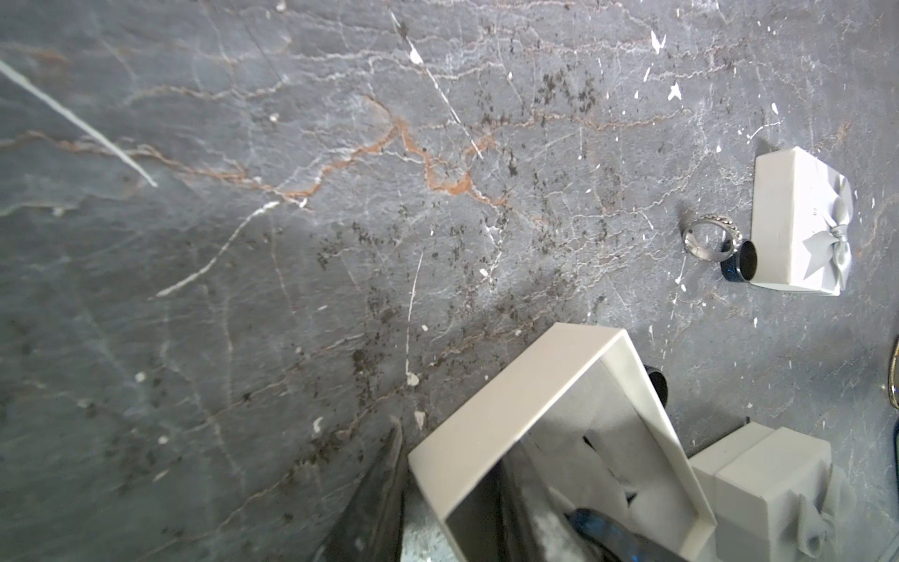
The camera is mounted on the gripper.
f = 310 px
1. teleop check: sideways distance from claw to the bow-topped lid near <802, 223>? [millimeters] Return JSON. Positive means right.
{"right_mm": 193}
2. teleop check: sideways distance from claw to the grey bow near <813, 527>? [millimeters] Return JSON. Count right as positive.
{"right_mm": 157}
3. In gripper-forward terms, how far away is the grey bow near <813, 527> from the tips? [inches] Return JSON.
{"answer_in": 0.5}
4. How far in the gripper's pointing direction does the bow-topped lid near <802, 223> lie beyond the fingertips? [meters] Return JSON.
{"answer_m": 0.100}
